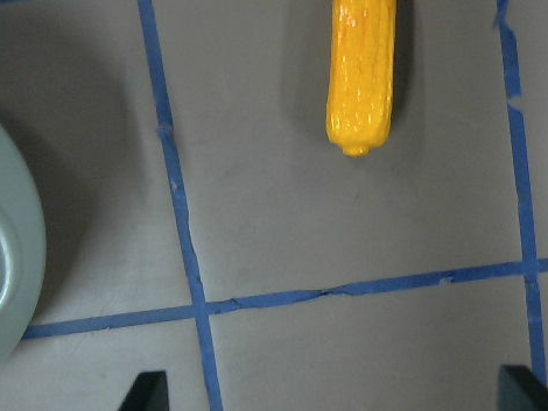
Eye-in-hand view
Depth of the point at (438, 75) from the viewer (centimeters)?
approx. 35 cm

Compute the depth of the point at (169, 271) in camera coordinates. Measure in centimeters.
approx. 39 cm

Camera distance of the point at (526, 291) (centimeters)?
approx. 38 cm

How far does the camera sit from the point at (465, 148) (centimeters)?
approx. 36 cm

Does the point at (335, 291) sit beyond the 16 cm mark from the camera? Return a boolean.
true

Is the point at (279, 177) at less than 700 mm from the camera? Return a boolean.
true

